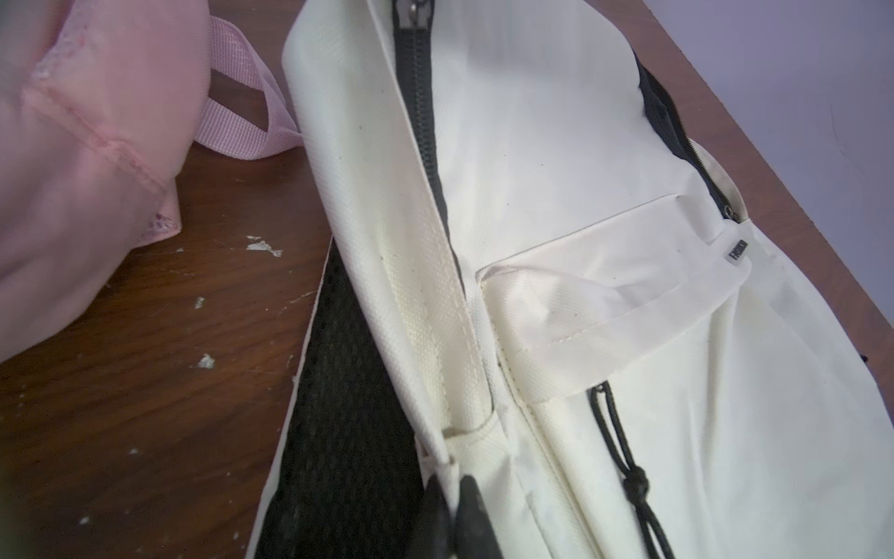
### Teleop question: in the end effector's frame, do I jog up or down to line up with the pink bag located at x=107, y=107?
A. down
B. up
B

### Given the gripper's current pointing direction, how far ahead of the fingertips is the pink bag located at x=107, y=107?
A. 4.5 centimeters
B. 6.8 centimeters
A

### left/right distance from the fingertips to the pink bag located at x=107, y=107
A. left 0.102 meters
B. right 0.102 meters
A

